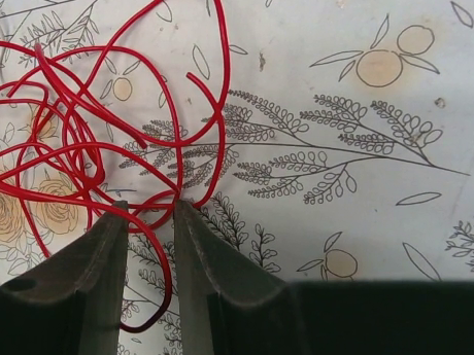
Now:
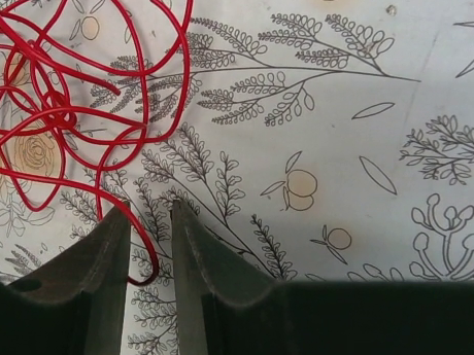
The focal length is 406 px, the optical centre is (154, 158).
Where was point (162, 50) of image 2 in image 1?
[198, 119]
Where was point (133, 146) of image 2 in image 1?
[164, 210]
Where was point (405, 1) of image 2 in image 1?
[455, 95]
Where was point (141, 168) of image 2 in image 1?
[171, 232]
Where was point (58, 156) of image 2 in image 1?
[83, 213]
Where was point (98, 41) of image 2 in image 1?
[130, 103]
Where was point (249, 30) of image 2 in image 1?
[291, 108]
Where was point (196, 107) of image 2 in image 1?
[232, 178]
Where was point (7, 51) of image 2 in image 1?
[35, 106]
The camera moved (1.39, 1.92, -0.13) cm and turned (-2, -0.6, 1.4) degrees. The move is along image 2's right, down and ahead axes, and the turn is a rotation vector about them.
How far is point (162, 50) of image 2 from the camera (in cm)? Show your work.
Match in image 1: (198, 119)
Lens distortion: small
With the camera's turn undone = (198, 119) rotated by (2, 0.6, -1.4) degrees = (201, 103)
Disparity in y = 103 − 50 = 53 px
Pixels from centre = 103 − 158 = -55 px
Depth = (focal length × move down − pixels from centre × move ahead) ÷ disparity = (406 × 1.92 − (-55) × (-0.13)) ÷ 53 = (779.52 − 7.15) ÷ 53 = 772.37 ÷ 53 = 14.6 cm
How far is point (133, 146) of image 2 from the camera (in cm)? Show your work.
Match in image 1: (164, 210)
Lens distortion: small
With the camera's turn undone = (164, 210) rotated by (2, 0.6, -1.4) degrees = (169, 195)
Disparity in y = 195 − 146 = 49 px
Pixels from centre = 195 − 158 = 37 px
Depth = (focal length × move down − pixels from centre × move ahead) ÷ disparity = (406 × 1.92 − 37 × (-0.13)) ÷ 49 = (779.52 − (-4.81)) ÷ 49 = 784.33 ÷ 49 = 16.0 cm
